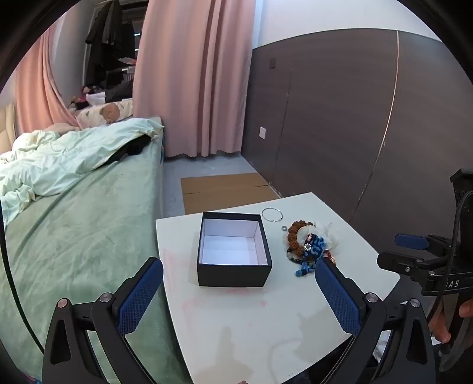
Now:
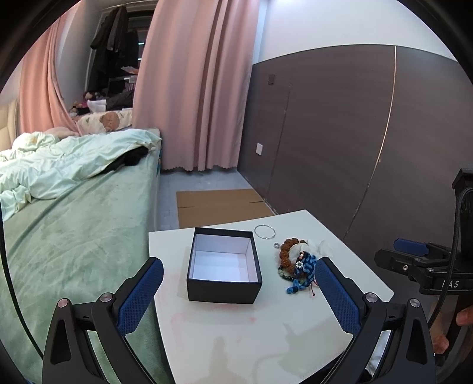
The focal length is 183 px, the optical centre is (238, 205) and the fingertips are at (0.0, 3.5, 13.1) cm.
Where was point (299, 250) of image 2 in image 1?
[307, 233]
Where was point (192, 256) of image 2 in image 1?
[201, 241]
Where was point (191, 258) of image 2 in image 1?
[200, 243]
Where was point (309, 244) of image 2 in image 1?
[317, 226]
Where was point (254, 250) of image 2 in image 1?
[263, 233]
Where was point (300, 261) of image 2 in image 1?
[308, 244]
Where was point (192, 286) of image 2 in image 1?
[202, 271]
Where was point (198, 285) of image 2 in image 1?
[208, 270]
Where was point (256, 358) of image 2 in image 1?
[270, 344]
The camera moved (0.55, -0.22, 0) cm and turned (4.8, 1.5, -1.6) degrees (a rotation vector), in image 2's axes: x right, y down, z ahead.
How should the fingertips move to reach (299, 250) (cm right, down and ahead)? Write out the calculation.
Match in image 1: (307, 233)
Lens distortion: small
With the camera's turn undone = (307, 233) rotated by (-4.8, -1.5, 1.6) degrees = (302, 250)
Parallax in x = 302 - 299 = 3 px, too small to triangulate
Depth by eye ~ 33.5 cm
Right of the camera ~ 12.0 cm
Down from the camera ~ 8.9 cm
From the fingertips = (right, down, depth) - fingertips = (12.0, 8.9, 33.5) - (0.0, 3.5, 13.1) = (12.0, 5.4, 20.4) cm
Would the fingertips close on that exact spot? no
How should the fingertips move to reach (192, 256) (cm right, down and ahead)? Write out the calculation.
Match in image 1: (201, 241)
Lens distortion: small
With the camera's turn undone = (201, 241) rotated by (-4.8, -1.5, 1.6) degrees = (194, 256)
Parallax in x = 194 - 192 = 2 px, too small to triangulate
Depth by eye ~ 27.1 cm
Right of the camera ~ -7.1 cm
Down from the camera ~ 8.0 cm
From the fingertips = (right, down, depth) - fingertips = (-7.1, 8.0, 27.1) - (0.0, 3.5, 13.1) = (-7.1, 4.5, 14.0) cm
Would the fingertips close on that exact spot? no
